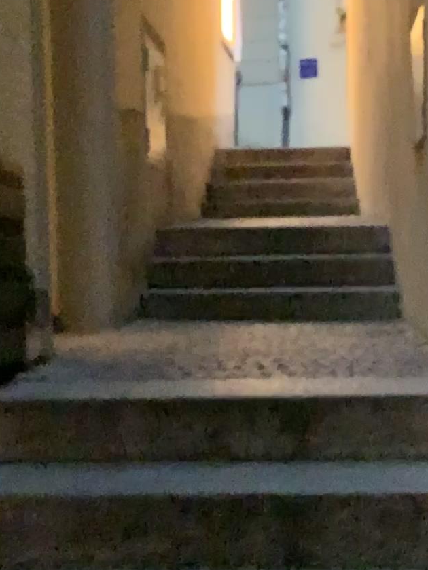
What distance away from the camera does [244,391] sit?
2.88m

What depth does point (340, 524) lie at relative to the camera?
2484mm

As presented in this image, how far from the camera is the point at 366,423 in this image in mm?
2777

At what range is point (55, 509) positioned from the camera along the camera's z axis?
2.57 m

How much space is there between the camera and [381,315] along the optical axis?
16.1ft
